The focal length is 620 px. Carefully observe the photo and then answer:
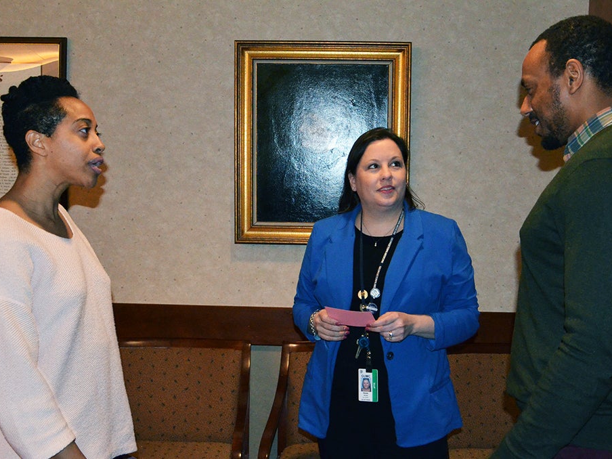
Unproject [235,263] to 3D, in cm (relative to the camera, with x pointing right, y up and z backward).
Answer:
(-42, -20, -369)

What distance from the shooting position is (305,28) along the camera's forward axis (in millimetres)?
3562

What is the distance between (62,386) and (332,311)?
40.3 inches

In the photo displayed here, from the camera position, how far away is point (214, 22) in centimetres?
359

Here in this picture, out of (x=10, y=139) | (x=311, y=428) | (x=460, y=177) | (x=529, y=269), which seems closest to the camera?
(x=529, y=269)

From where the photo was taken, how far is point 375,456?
248 centimetres

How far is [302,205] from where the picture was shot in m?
3.62

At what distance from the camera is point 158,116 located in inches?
144

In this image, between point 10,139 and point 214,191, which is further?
point 214,191

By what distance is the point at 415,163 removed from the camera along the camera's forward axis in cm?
359

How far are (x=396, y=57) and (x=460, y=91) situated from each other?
1.37 feet

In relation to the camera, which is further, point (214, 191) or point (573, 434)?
point (214, 191)

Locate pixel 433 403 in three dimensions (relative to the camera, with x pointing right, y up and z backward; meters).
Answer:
(0.51, -0.70, -2.47)

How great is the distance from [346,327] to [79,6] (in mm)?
2522

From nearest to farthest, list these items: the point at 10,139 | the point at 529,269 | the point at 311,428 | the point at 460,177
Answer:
the point at 529,269
the point at 10,139
the point at 311,428
the point at 460,177

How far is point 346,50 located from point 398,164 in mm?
1113

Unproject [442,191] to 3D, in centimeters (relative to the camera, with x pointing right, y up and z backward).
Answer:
(80, 22, -359)

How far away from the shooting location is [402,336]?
2.41 m

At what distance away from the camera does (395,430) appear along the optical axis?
8.07 feet

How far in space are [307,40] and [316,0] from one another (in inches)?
9.1

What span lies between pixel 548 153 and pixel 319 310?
5.82 feet

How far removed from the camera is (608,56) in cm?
154

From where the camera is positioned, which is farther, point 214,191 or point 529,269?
point 214,191
